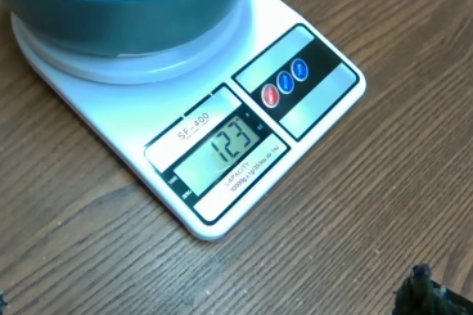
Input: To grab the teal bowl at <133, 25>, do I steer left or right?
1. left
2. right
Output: 1
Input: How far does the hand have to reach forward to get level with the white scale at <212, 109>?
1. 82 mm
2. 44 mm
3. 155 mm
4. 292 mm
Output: 3
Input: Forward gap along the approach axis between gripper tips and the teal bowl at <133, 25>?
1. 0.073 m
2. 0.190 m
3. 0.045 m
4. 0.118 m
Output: 4
